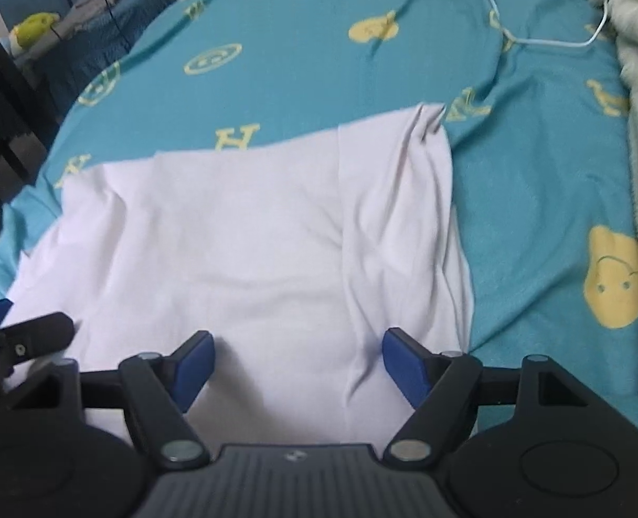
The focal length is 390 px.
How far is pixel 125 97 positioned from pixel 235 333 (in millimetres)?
413

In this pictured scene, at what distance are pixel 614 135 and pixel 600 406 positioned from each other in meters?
0.311

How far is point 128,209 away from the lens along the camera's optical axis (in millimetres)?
245

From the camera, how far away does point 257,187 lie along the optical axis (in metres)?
0.240

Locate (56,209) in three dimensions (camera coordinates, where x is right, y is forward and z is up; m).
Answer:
(-0.257, 0.321, 0.048)

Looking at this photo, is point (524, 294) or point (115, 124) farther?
point (115, 124)

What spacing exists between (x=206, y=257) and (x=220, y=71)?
0.962ft

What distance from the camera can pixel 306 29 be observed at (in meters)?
0.421

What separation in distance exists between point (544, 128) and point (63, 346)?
0.384 meters

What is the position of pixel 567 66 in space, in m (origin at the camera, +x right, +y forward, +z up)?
(0.262, 0.309, 0.195)

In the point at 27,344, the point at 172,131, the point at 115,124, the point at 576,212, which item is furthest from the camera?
the point at 115,124

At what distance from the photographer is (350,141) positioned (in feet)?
0.789

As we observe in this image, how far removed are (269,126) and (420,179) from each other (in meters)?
0.169

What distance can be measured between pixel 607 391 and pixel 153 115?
1.545ft

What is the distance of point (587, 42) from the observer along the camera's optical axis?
296 mm

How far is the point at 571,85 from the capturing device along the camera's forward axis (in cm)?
29.6

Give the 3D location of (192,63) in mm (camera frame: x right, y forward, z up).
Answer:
(-159, 437, 251)

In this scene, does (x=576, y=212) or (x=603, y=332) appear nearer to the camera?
(x=603, y=332)

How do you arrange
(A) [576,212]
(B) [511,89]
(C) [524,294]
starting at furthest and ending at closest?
(B) [511,89] → (A) [576,212] → (C) [524,294]

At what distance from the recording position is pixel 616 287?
20.6cm

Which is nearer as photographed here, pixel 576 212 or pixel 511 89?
pixel 576 212

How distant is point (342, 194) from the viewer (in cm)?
21.6

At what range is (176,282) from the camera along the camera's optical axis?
7.96 inches
